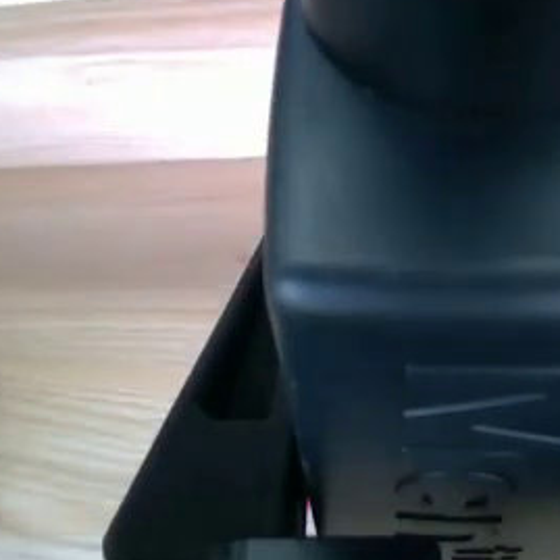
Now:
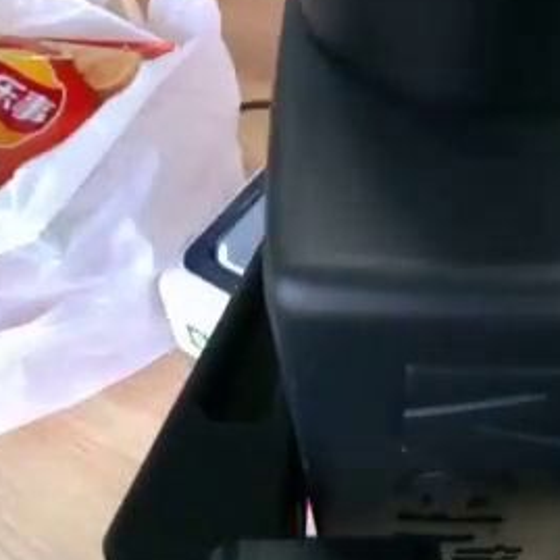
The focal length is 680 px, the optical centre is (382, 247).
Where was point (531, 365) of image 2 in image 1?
on the gripper
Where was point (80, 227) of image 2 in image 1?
out of view
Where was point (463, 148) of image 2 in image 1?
on the gripper
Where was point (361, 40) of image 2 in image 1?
on the gripper
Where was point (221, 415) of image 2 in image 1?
on the gripper
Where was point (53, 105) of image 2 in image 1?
out of view
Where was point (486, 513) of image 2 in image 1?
on the gripper
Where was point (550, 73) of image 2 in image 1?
on the gripper
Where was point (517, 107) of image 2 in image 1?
on the gripper
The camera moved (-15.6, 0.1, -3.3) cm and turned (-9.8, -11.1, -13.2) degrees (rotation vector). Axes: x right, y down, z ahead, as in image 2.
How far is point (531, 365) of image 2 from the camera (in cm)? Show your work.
In image 1: it moves with the camera, so can't triangulate
Depth ≈ 5.8 cm
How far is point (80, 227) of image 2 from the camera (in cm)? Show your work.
In image 1: out of view, so can't triangulate
Depth ≈ 27.3 cm
